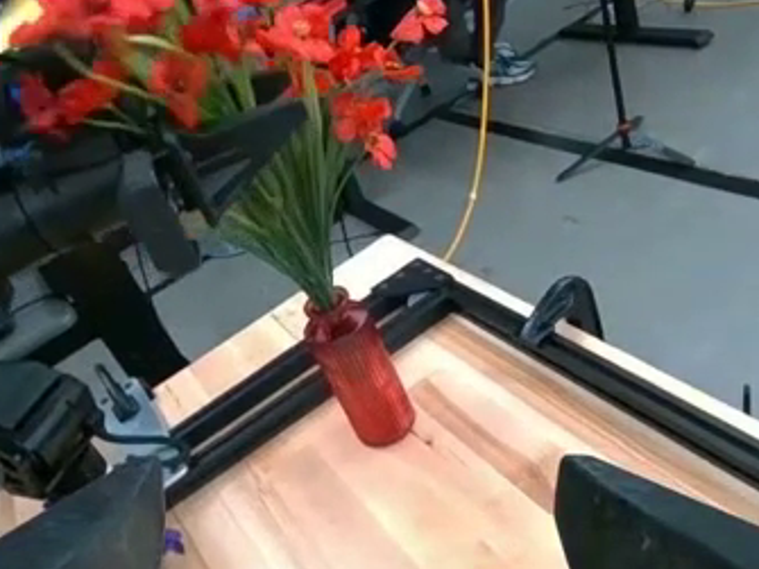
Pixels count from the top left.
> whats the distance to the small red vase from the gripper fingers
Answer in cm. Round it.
Approximately 42 centimetres.
